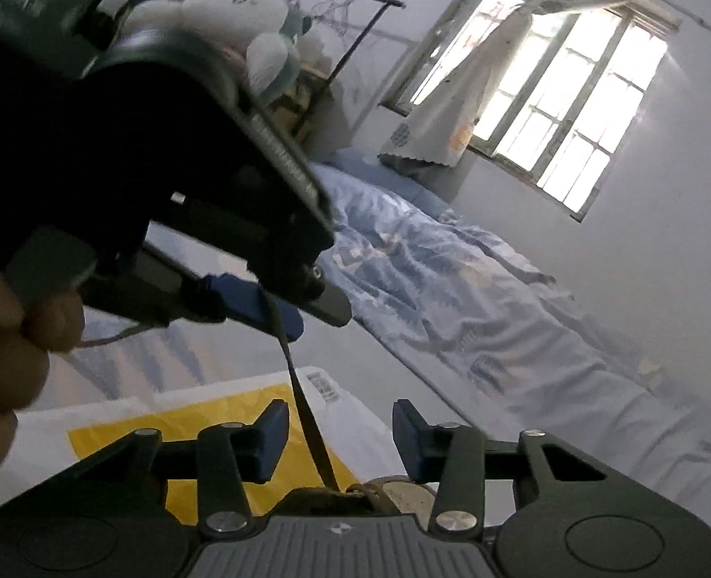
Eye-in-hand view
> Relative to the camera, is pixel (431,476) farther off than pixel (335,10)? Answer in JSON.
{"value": false}
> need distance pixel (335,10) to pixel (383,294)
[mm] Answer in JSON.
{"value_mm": 1484}
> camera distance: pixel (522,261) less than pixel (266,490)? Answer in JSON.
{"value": false}
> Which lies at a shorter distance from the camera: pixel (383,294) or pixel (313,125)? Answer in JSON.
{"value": "pixel (383,294)"}
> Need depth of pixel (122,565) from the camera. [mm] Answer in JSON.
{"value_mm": 37}
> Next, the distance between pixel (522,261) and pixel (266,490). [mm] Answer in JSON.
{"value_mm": 1098}
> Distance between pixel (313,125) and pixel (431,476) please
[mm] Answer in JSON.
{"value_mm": 1734}
